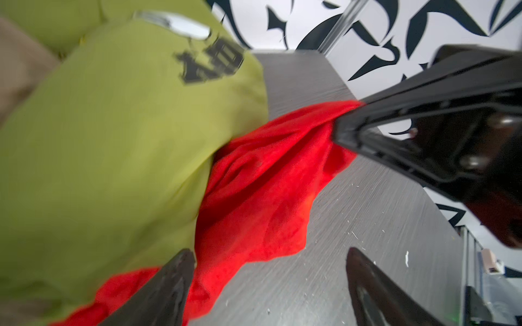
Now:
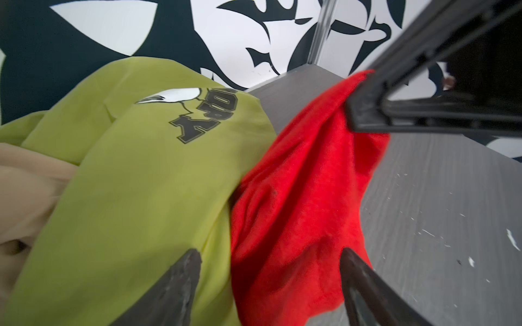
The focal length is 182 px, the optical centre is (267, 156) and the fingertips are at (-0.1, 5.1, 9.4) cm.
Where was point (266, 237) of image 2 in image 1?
[238, 194]
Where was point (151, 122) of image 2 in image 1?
[153, 47]
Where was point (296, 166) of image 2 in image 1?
[282, 150]
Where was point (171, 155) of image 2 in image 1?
[168, 91]
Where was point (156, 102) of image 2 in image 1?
[162, 27]
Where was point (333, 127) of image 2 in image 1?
[321, 133]
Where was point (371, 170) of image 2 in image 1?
[334, 174]
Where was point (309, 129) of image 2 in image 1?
[303, 126]
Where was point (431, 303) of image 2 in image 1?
[335, 282]
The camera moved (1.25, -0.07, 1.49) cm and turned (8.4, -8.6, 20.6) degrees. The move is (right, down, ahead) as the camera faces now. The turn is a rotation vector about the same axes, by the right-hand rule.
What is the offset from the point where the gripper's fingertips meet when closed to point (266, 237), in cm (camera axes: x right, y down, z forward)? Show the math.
Same point in image 1: (238, 194)
Lens distortion: small
With the camera's turn undone = (238, 194) rotated by (-8.4, 8.6, -20.6) degrees = (285, 225)
Disparity in x = 285 - 266 = 19 px
Pixels from centre = 285 - 267 = 18 px
Depth = (focal length · move right - pixels from centre · move ahead) / disparity = (182 · 1.25 - 18 · 1.49) / 19 = (227.5 - 26.82) / 19 = 200.68 / 19 = 10.6 cm
Right of the camera ≈ 0.0 cm
Down from the camera ≈ 4.4 cm
From the fingertips = (right, down, depth) - fingertips = (0.0, 4.4, 10.6) - (-0.1, 5.1, 9.4) = (0.1, -0.7, 1.2) cm
Between the fingers? maybe
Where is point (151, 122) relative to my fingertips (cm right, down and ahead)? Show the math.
Same point in image 1: (153, 47)
Lens distortion: small, but non-square pixels can throw off triangulation
Depth by eye ≈ 17.7 cm
Right of the camera ≈ -11.3 cm
Down from the camera ≈ -3.1 cm
From the fingertips = (right, down, depth) - fingertips = (-11.3, -3.1, 17.7) - (-0.1, 5.1, 9.4) = (-11.2, -8.2, 8.3) cm
Between the fingers? no
